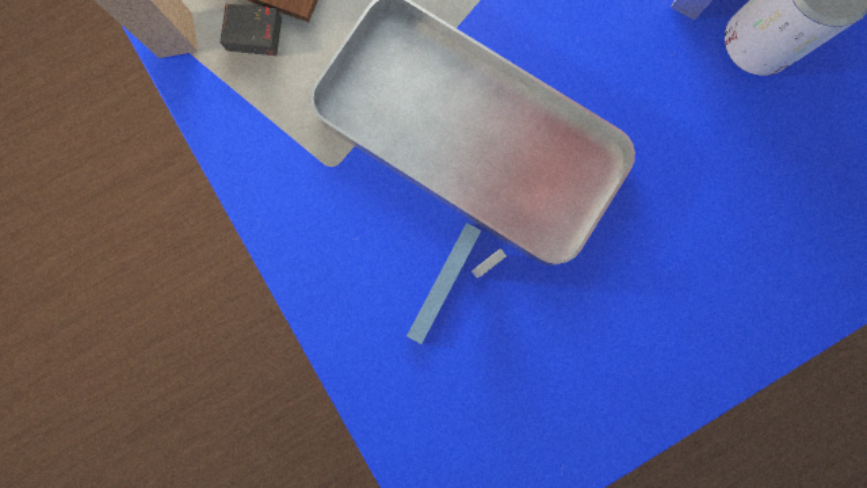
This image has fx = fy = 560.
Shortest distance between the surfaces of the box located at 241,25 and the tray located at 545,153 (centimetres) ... 5.8
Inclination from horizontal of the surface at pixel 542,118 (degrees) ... 0
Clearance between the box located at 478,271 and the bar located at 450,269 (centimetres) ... 1.0
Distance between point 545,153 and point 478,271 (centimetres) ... 14.8
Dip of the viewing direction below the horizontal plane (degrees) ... 84
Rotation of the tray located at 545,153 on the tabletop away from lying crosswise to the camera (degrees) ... 33
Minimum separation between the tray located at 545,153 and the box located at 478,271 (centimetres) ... 1.6
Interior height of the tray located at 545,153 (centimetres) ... 2.3
